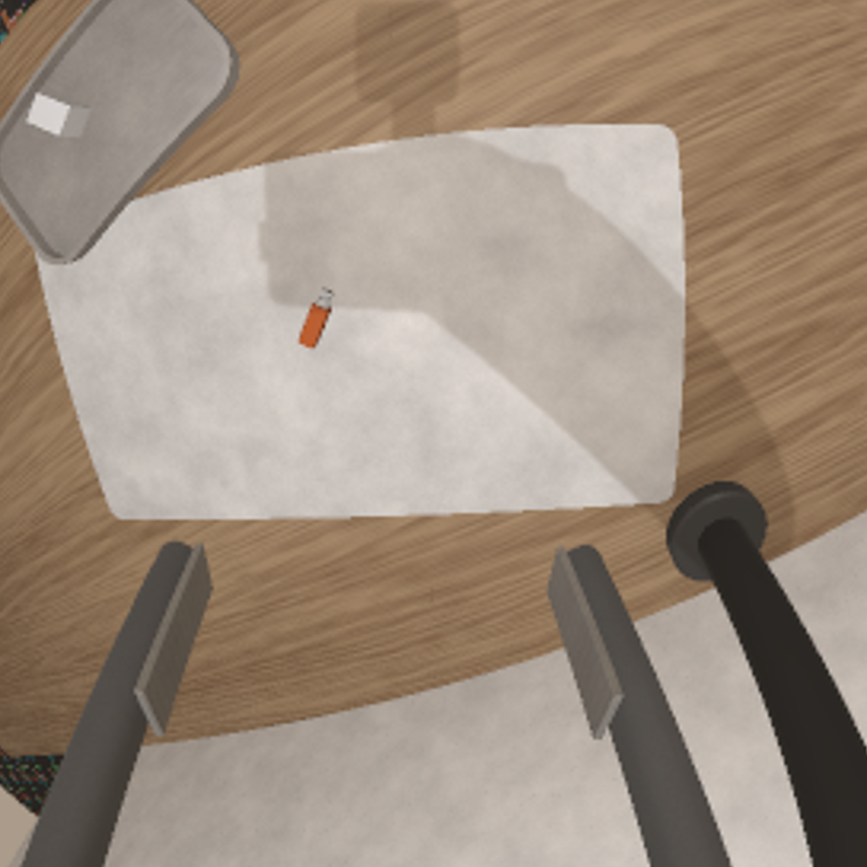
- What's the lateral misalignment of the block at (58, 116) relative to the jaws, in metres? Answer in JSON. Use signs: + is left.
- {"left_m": 0.250}
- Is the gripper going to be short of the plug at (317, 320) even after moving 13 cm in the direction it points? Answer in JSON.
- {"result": true}
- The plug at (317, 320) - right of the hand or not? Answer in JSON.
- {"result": false}
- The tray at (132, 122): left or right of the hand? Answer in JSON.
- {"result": "left"}
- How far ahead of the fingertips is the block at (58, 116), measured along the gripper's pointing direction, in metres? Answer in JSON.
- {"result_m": 0.324}
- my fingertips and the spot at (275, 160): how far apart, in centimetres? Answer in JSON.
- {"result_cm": 34.3}
